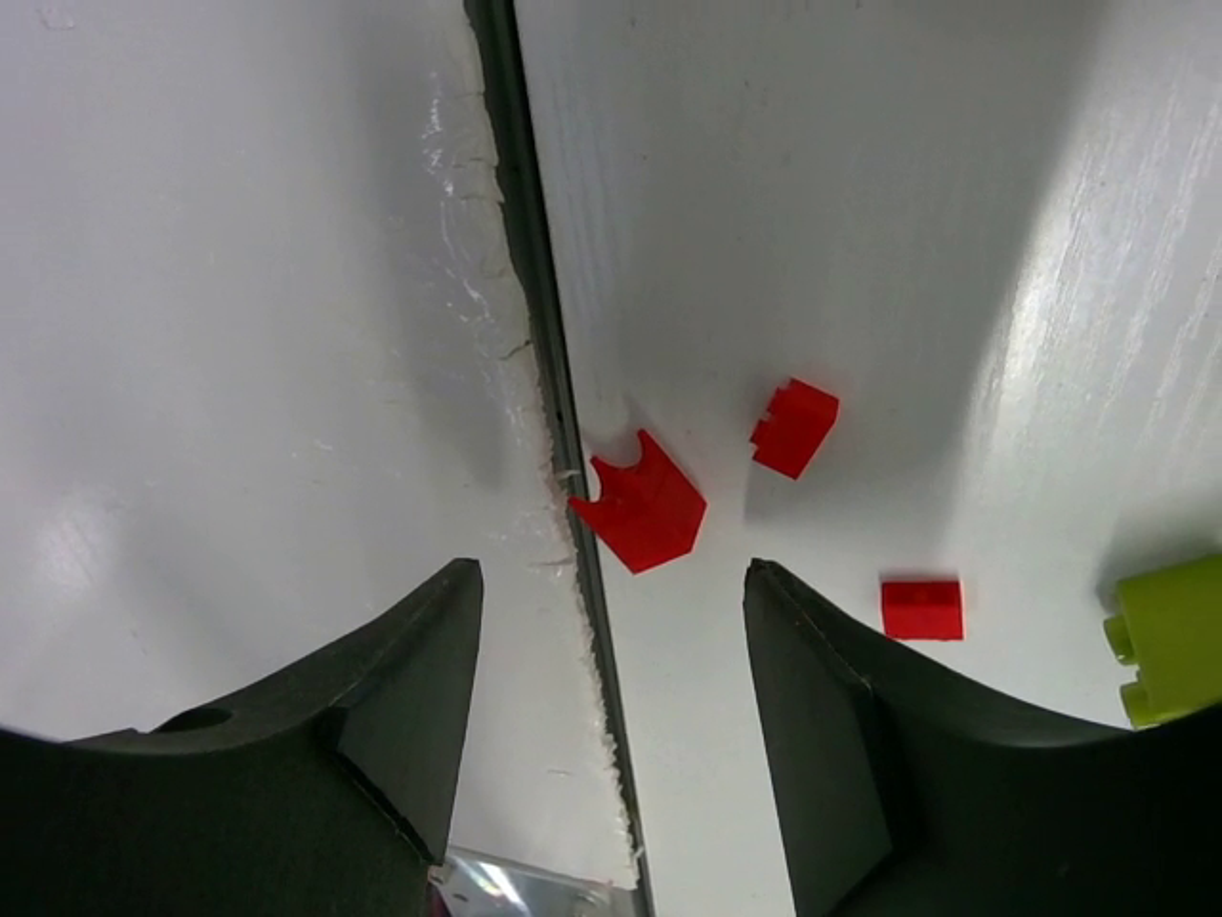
[INFO] the red studded block long side: 1.7 cm
[INFO] object width the red studded block: 1.1 cm
[INFO] the flat red rectangular brick at (921, 608) vs the lime-green studded brick at (1169, 640) nearer: the lime-green studded brick
